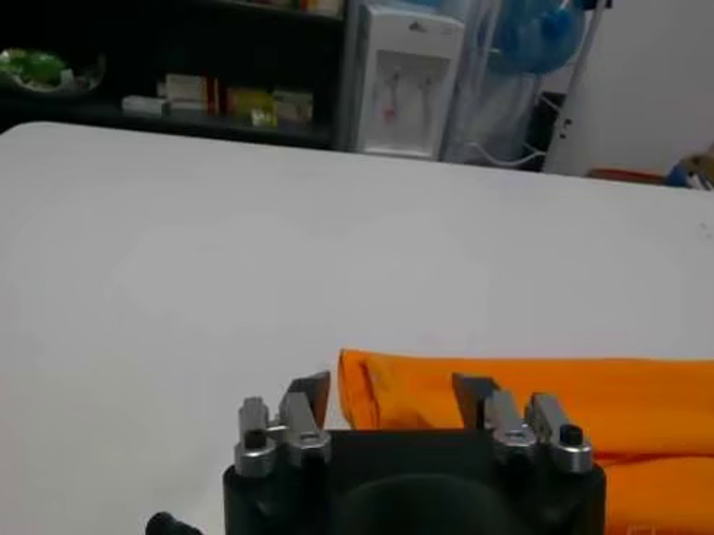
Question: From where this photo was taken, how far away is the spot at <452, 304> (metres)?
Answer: 0.383 m

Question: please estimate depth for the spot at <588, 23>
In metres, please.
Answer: 1.535 m

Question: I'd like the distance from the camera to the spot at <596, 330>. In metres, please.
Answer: 0.376 m

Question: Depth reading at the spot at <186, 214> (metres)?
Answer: 0.452 m

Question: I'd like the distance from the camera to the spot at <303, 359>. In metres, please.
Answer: 0.313 m

